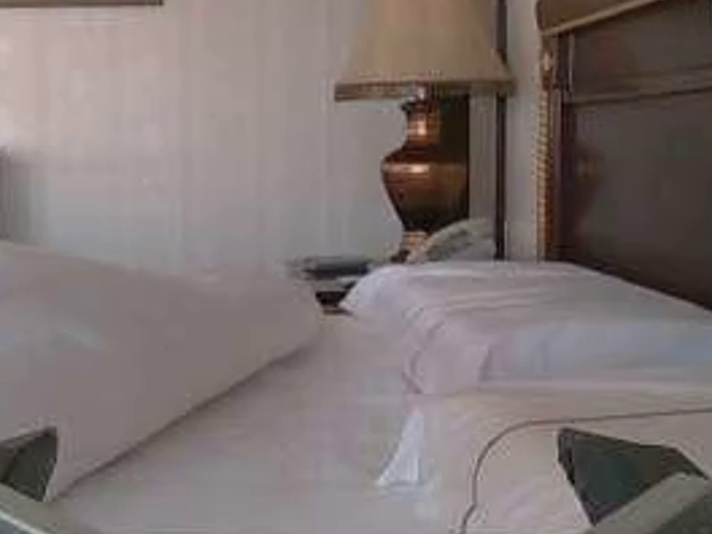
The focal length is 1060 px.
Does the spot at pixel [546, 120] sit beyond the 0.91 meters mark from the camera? yep
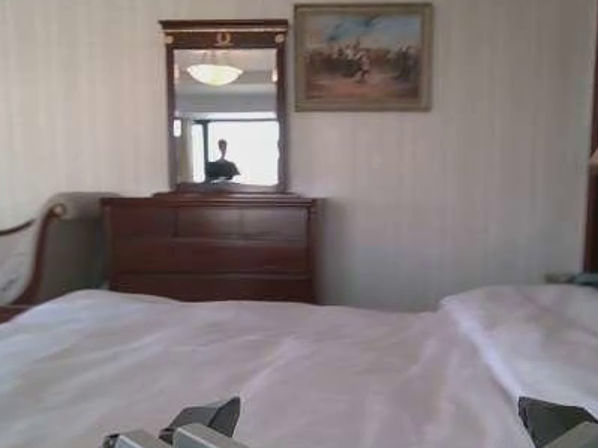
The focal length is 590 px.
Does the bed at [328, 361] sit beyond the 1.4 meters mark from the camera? nope
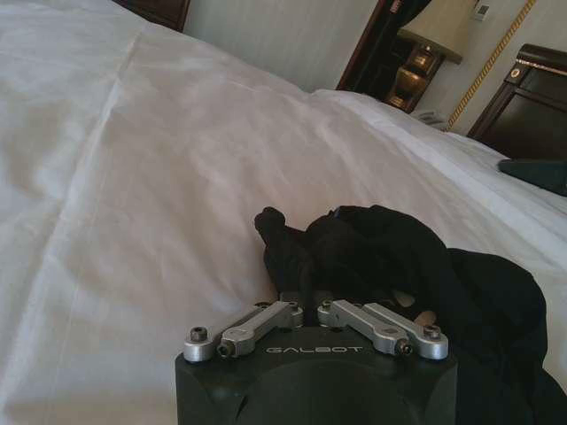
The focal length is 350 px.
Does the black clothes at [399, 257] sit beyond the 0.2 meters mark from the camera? yep
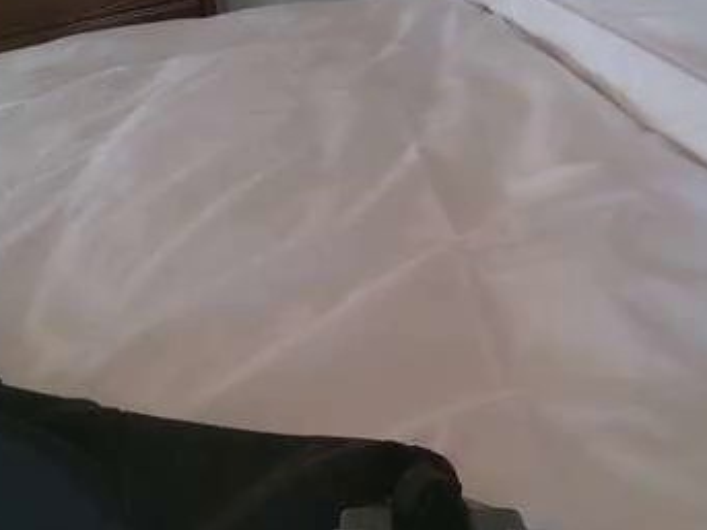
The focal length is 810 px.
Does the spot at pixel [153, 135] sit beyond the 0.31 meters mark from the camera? yep
